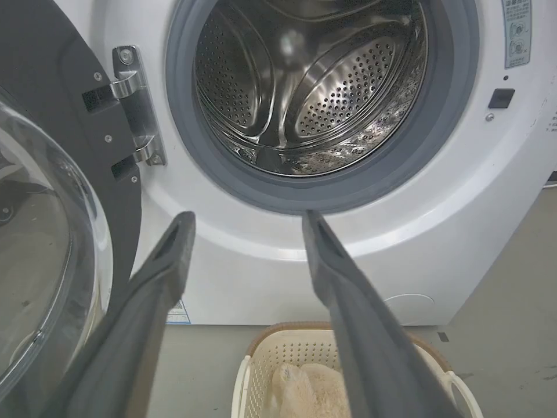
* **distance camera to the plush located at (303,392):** 38.1 cm
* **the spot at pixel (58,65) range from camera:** 20.6 cm
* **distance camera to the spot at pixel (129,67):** 28.6 cm
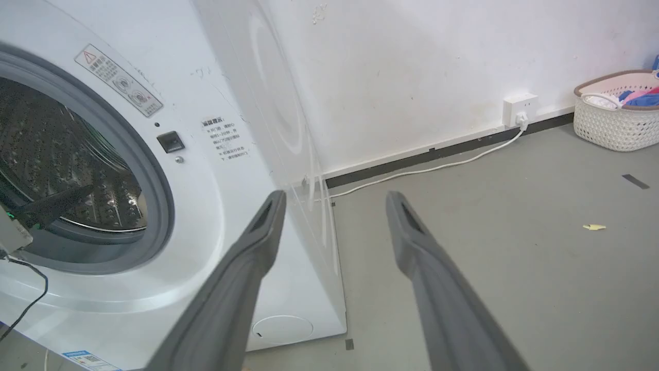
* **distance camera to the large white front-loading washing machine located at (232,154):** 26.8 cm
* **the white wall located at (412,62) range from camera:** 73.2 cm
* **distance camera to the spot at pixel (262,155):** 27.4 cm
